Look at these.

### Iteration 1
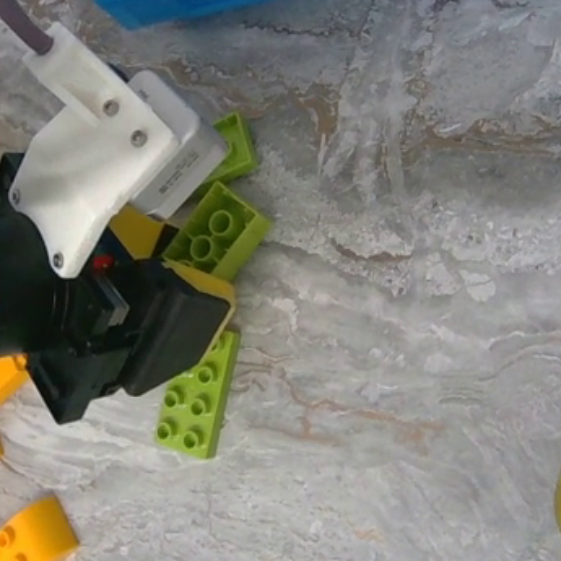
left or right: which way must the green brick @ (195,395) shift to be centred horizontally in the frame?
right
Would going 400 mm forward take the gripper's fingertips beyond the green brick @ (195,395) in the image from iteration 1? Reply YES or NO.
YES

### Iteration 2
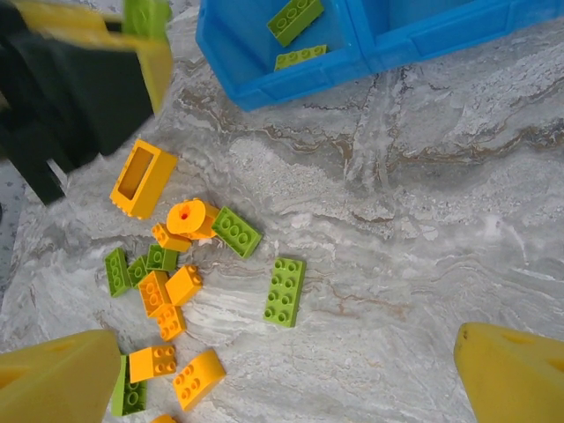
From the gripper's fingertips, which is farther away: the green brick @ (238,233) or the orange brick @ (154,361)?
orange brick
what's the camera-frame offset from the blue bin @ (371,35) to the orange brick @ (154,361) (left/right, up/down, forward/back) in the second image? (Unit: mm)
217 to the left; 314 down; 84 forward
